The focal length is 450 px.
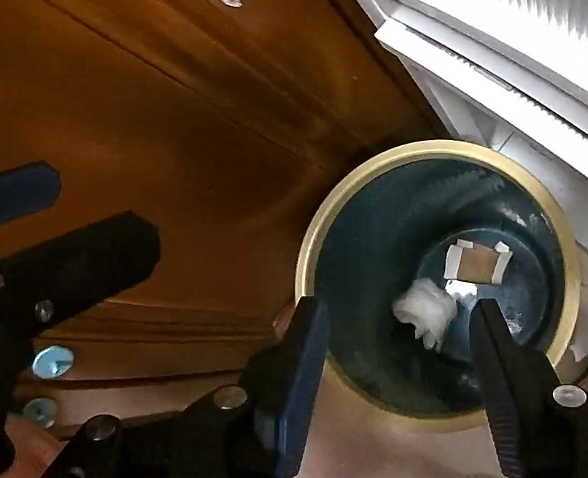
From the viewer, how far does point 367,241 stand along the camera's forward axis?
1.566ft

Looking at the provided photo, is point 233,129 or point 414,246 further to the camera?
point 414,246

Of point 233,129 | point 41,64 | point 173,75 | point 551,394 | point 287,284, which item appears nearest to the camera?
point 551,394

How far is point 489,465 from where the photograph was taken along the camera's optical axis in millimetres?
489

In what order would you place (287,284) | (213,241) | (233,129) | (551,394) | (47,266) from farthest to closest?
(287,284)
(213,241)
(233,129)
(47,266)
(551,394)

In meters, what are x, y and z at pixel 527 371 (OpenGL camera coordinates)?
(0.046, -0.028, -0.080)

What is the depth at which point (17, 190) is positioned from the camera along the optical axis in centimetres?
15.4

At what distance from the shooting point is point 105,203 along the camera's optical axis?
281 millimetres

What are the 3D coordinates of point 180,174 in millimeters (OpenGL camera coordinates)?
(-80, 43, -308)

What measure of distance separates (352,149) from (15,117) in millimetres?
291

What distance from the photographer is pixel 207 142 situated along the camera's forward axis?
30.0 cm

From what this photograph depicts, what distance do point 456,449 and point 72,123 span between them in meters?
0.552

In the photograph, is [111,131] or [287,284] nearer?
[111,131]

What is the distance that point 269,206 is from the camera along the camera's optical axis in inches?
15.51

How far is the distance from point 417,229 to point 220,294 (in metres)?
0.229

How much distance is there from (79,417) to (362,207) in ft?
1.136

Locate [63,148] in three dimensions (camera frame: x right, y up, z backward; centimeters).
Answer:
(-13.5, 4.7, -23.2)

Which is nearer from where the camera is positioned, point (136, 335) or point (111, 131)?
point (111, 131)

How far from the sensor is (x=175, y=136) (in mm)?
281

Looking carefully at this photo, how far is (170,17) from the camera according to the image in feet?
0.710

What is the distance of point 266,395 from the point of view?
83mm

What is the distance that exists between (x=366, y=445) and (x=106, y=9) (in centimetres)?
59.1

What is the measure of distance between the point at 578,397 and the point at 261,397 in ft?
0.193
